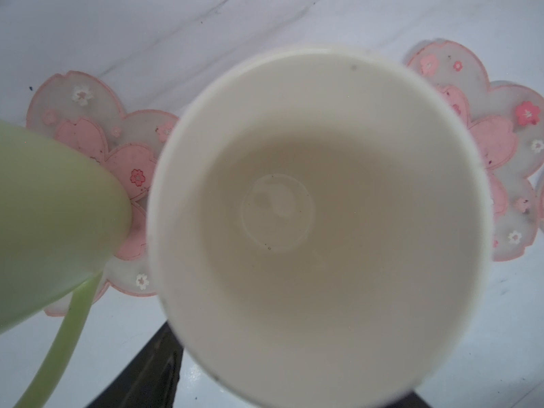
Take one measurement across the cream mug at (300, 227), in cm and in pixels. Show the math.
Actual size: about 8.0 cm
Edge pixels: (147, 227), (492, 227)
Size in pixels = 492 - 147 = 345 px
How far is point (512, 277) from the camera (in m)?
0.168
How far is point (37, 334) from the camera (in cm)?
15.8
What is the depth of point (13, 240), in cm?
6.8
